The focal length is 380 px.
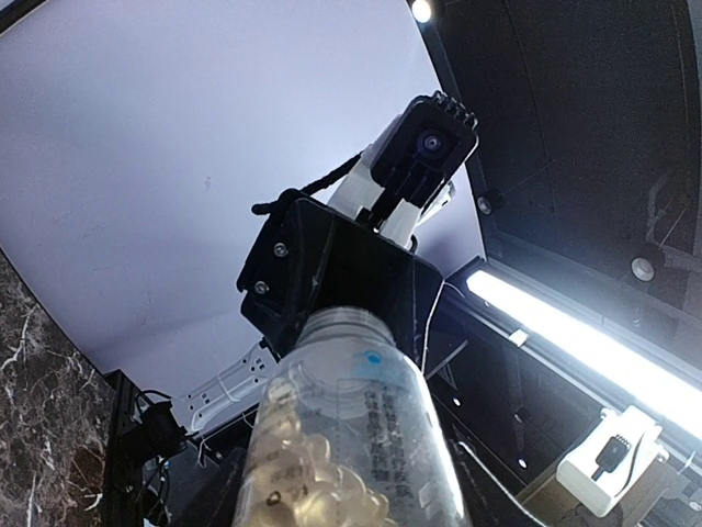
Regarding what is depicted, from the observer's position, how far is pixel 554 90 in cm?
231.5

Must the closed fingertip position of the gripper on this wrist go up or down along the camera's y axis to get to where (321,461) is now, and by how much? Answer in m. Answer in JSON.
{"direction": "up", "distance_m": 0.018}

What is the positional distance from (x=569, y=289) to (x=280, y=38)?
277.4 cm

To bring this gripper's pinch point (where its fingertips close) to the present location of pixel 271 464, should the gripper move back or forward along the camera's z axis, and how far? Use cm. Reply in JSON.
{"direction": "back", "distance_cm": 2.7}

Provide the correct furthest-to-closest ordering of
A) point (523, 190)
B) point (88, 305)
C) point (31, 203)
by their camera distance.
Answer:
point (523, 190) > point (88, 305) > point (31, 203)

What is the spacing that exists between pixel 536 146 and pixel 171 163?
305.8 cm

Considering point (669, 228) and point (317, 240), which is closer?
point (317, 240)

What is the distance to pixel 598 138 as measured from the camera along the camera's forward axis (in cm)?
216.9

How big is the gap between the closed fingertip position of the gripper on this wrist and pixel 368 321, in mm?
52

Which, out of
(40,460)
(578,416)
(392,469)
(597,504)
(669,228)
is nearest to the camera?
(392,469)

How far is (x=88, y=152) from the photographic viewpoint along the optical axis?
0.552 meters

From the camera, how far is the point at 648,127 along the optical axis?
174.0 centimetres

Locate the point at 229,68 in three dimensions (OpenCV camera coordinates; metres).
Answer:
(-0.204, -0.359, 0.604)

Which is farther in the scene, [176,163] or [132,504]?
[176,163]

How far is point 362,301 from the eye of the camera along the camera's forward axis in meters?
0.195

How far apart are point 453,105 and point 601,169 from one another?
9.498 ft

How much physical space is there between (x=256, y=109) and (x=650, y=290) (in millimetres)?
2443

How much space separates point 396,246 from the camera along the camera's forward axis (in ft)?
0.619

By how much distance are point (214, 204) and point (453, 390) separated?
5781mm

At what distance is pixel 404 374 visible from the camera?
0.098 metres

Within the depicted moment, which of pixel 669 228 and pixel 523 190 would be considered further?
pixel 523 190

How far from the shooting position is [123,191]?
1.984 feet

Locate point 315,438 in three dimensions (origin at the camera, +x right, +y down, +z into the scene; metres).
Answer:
(-0.005, 0.034, 0.069)

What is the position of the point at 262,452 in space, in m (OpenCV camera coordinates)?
(-0.016, 0.039, 0.071)

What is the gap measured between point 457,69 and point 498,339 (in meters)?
2.349

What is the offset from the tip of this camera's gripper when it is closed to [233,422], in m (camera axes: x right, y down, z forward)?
(-0.270, 0.333, 0.758)

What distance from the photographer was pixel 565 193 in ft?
8.947
